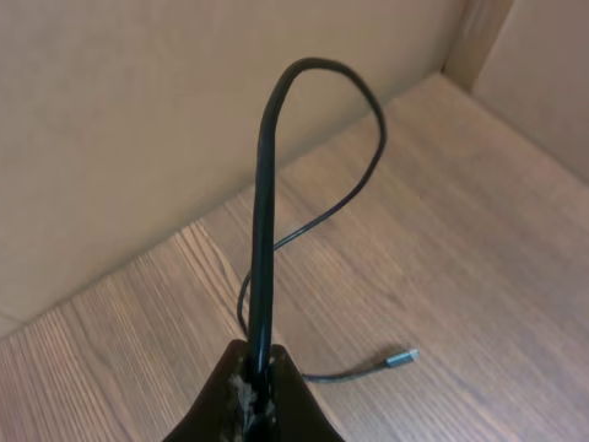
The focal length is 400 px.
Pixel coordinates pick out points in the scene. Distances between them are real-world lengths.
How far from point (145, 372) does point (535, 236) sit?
0.44m

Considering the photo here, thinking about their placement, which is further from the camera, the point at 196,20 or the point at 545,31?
the point at 545,31

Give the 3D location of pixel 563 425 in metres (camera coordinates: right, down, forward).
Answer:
(0.234, 0.178, 0.363)

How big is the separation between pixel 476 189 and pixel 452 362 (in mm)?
201

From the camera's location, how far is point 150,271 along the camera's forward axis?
451mm

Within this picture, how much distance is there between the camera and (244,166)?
1.575ft

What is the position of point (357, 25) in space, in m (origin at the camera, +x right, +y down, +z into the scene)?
(0.065, -0.204, 0.420)

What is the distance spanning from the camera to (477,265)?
43.4 centimetres

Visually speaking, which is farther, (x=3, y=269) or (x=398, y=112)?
(x=398, y=112)

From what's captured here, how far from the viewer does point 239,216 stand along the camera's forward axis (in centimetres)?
47.9

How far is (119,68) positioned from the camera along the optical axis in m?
0.29

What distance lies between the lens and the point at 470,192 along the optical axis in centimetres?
47.6

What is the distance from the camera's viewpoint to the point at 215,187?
0.47 m

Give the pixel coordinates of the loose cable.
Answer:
(263, 184)

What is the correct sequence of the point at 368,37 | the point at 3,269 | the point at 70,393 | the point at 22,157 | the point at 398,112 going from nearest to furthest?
the point at 22,157, the point at 3,269, the point at 70,393, the point at 368,37, the point at 398,112

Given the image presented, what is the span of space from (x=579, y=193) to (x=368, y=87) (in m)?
0.27

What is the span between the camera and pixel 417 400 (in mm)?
377
